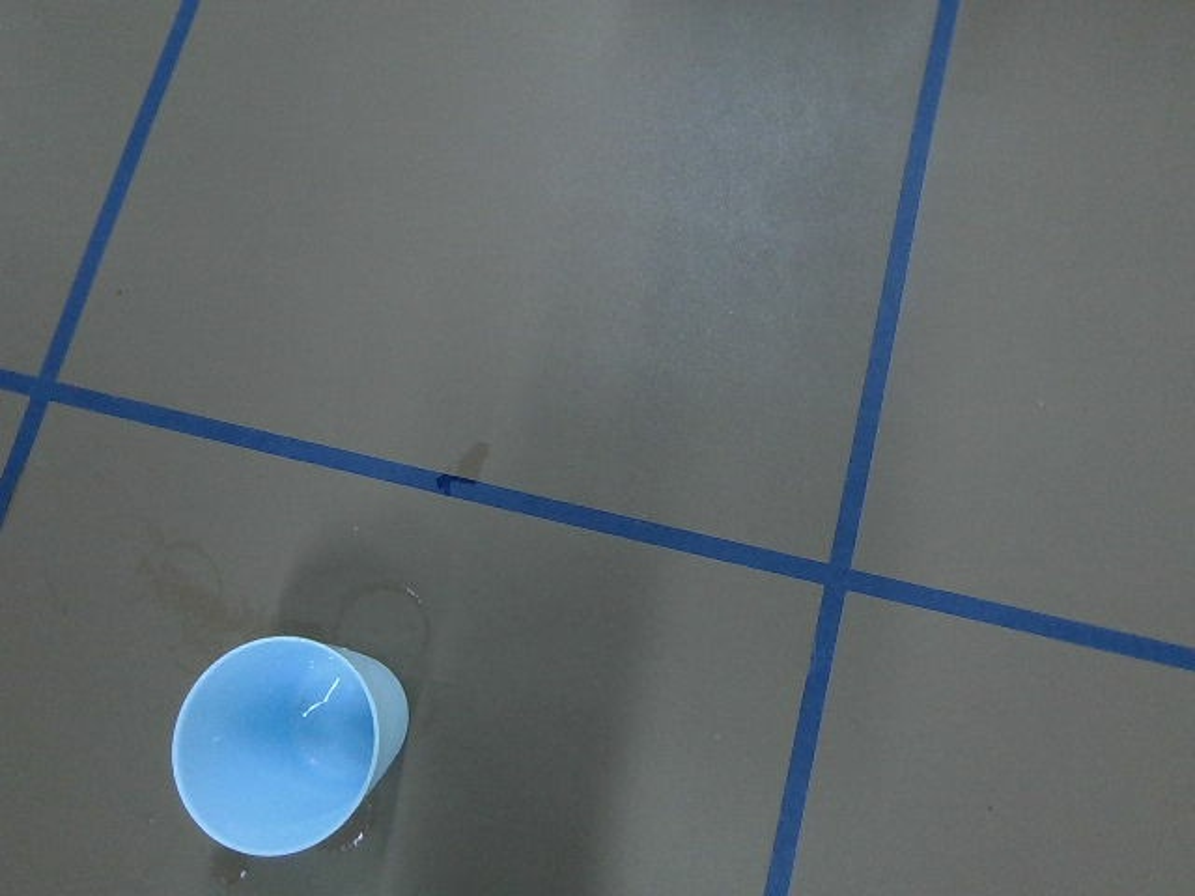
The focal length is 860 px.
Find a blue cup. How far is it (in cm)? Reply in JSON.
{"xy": [292, 723], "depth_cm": 39.2}
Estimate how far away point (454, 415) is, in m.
0.420
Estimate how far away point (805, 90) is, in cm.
44.5
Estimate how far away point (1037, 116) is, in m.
0.437
